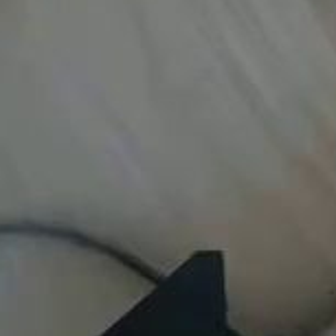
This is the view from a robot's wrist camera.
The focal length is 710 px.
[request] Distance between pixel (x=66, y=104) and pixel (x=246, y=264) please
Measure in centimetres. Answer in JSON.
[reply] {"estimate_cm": 4.7}
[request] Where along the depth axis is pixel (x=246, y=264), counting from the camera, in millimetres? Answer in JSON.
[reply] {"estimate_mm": 136}
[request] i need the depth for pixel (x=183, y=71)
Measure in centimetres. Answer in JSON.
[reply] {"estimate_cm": 13.8}
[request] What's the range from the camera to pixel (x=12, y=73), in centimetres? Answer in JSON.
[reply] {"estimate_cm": 14.6}
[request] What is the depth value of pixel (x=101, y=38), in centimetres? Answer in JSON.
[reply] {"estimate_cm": 14.2}
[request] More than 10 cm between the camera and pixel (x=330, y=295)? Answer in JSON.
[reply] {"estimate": true}
